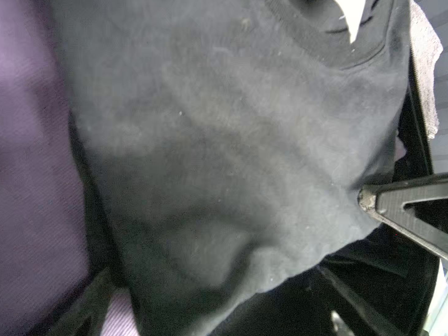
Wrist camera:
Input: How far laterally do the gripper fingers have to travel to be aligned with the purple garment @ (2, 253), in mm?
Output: 76 to the left
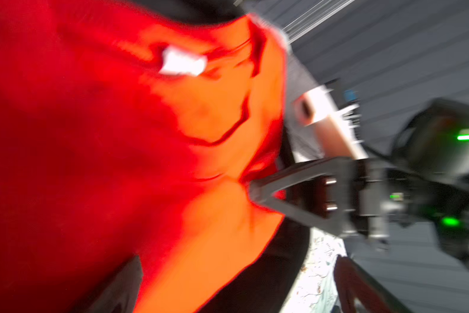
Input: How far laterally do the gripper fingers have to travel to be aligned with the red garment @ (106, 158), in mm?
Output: 66 to the left
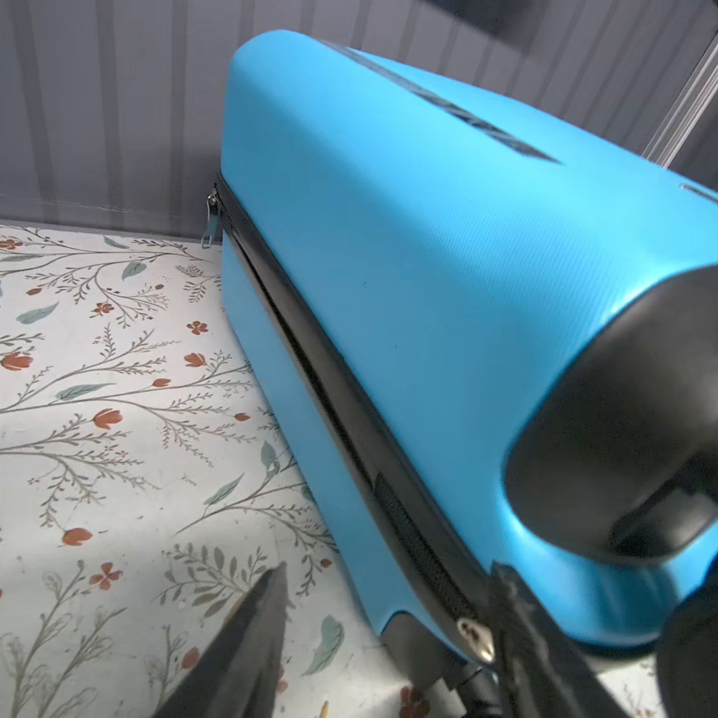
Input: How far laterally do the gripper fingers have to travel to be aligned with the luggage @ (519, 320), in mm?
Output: 35 to the right
